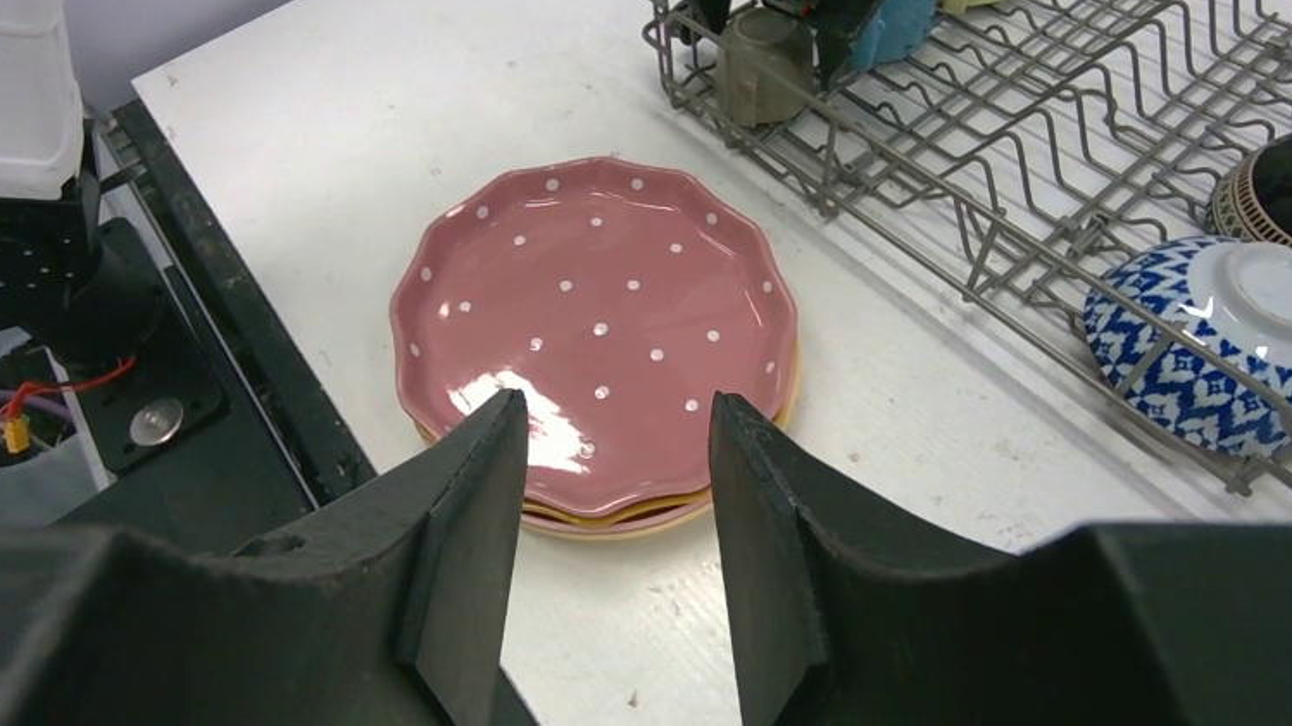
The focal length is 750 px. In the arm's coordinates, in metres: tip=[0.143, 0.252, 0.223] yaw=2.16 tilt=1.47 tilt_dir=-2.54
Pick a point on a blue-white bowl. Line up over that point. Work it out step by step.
Blue-white bowl: at (1248, 295)
Going straight down, the gripper lands at: (680, 633)
Gap right in the image ≈ 0.257 m
Gap up in the image ≈ 0.117 m
Image right, in the arm's axes = (cos(yaw), sin(yaw)) = (cos(2.16), sin(2.16)) = (-0.556, 0.831)
Image up, in the arm's axes = (-sin(yaw), cos(yaw)) = (-0.831, -0.556)
Move = gap right · image right + gap up · image up = 0.257 · (-0.556, 0.831) + 0.117 · (-0.831, -0.556) = (-0.240, 0.149) m
New position = tip + move = (0.143, 0.252) + (-0.240, 0.149) = (-0.097, 0.401) m
Length of the move = √((-0.240)² + 0.149²) = 0.282 m
Already lined up (within 0.02 m)? 0.282 ≥ 0.02, so no
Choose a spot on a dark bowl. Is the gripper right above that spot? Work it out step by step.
Dark bowl: at (1289, 200)
Going straight down, the gripper lands at: (680, 633)
Gap right in the image ≈ 0.324 m
Gap up in the image ≈ 0.190 m
Image right, in the arm's axes = (cos(yaw), sin(yaw)) = (cos(2.16), sin(2.16)) = (-0.556, 0.831)
Image up, in the arm's axes = (-sin(yaw), cos(yaw)) = (-0.831, -0.556)
Move = gap right · image right + gap up · image up = 0.324 · (-0.556, 0.831) + 0.190 · (-0.831, -0.556) = (-0.338, 0.164) m
New position = tip + move = (0.143, 0.252) + (-0.338, 0.164) = (-0.195, 0.416) m
Length of the move = √((-0.338)² + 0.164²) = 0.376 m
Lined up (within 0.02 m)? 0.376 ≥ 0.02, so no
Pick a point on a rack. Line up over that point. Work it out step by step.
Rack: at (1025, 152)
Going straight down, the gripper lands at: (680, 633)
Gap right in the image ≈ 0.234 m
Gap up in the image ≈ 0.282 m
Image right, in the arm's axes = (cos(yaw), sin(yaw)) = (cos(2.16), sin(2.16)) = (-0.556, 0.831)
Image up, in the arm's axes = (-sin(yaw), cos(yaw)) = (-0.831, -0.556)
Move = gap right · image right + gap up · image up = 0.234 · (-0.556, 0.831) + 0.282 · (-0.831, -0.556) = (-0.364, 0.038) m
New position = tip + move = (0.143, 0.252) + (-0.364, 0.038) = (-0.221, 0.290) m
Length of the move = √((-0.364)² + 0.038²) = 0.366 m
Already lined up (within 0.02 m)? 0.366 ≥ 0.02, so no
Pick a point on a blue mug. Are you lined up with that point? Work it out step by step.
Blue mug: at (897, 28)
Going straight down, the gripper lands at: (680, 633)
Gap right in the image ≈ 0.164 m
Gap up in the image ≈ 0.370 m
Image right, in the arm's axes = (cos(yaw), sin(yaw)) = (cos(2.16), sin(2.16)) = (-0.556, 0.831)
Image up, in the arm's axes = (-sin(yaw), cos(yaw)) = (-0.831, -0.556)
Move = gap right · image right + gap up · image up = 0.164 · (-0.556, 0.831) + 0.370 · (-0.831, -0.556) = (-0.399, -0.069) m
New position = tip + move = (0.143, 0.252) + (-0.399, -0.069) = (-0.256, 0.183) m
Length of the move = √((-0.399)² + (-0.069)²) = 0.405 m
Lined up (within 0.02 m)? 0.405 ≥ 0.02, so no
